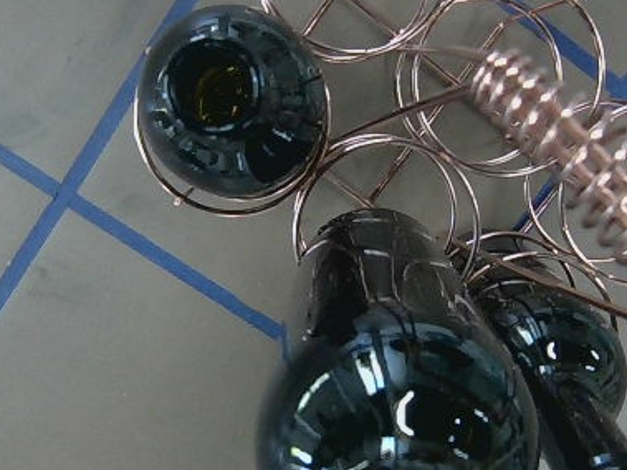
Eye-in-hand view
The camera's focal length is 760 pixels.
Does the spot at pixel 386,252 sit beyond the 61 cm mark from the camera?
no
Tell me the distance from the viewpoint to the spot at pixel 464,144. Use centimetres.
45.6
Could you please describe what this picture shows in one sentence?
Several glossy, dark, bottle-like objects sit among loops and coils of copper-coloured wire on a grey surface marked with crossing lines of blue tape.
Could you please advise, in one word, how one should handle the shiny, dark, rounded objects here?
Gently.
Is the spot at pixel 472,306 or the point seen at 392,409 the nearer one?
point seen at 392,409
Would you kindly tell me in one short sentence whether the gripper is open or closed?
I can't tell from this photo, as no gripper fingers are clearly visible.
